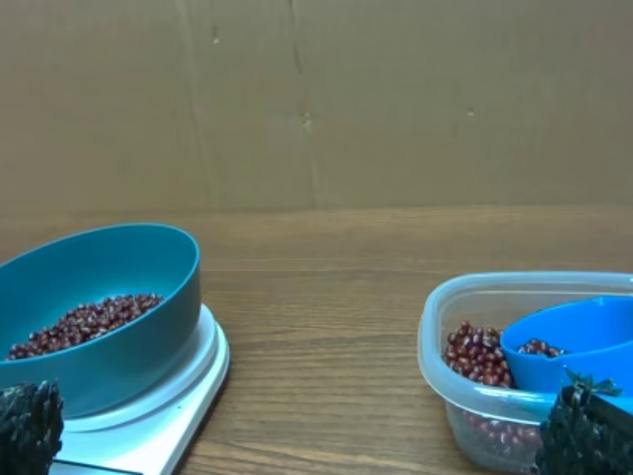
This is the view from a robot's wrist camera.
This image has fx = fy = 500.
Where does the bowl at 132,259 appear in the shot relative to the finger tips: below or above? In the shot, the bowl at 132,259 is above the finger tips.
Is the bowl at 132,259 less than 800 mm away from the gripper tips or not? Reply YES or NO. YES
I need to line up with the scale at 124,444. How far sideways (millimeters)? 115 mm left or so.
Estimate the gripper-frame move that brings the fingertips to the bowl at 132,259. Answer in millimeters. Move the gripper 148 mm left, 125 mm down and 293 mm forward.
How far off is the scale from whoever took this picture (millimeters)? Estimated at 308 mm.
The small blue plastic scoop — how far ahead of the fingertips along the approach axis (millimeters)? 183 mm.
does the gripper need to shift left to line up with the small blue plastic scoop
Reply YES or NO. NO
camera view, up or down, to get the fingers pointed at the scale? Shift down, then it points at the scale.
